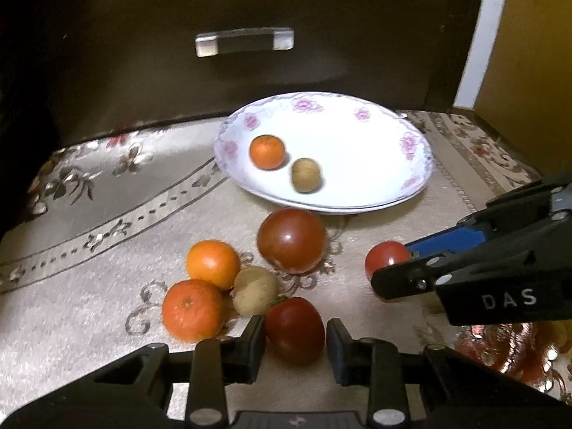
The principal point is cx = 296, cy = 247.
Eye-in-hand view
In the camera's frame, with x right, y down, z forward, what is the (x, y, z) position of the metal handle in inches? (-1.8, -7.5, 9.2)
